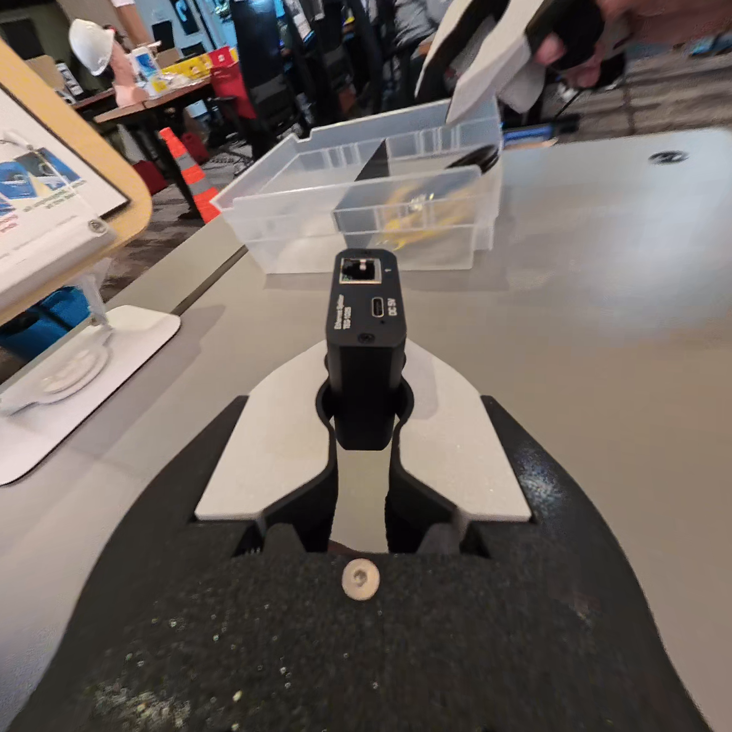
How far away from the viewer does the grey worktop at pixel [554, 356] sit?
The camera is 23.4 centimetres from the grey worktop at pixel [554, 356].

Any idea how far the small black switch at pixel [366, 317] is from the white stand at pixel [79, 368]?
Close to 42.8 centimetres.

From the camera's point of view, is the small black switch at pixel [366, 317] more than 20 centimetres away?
no

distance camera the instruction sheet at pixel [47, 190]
About 26.1 centimetres.

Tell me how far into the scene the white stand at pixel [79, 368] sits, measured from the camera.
Roughly 35.5 centimetres from the viewpoint.

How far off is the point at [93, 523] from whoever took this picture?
Maybe 23.3 centimetres.

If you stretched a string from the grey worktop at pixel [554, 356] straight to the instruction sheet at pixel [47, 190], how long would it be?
Just about 43.8 centimetres.

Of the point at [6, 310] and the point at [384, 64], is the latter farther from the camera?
yes

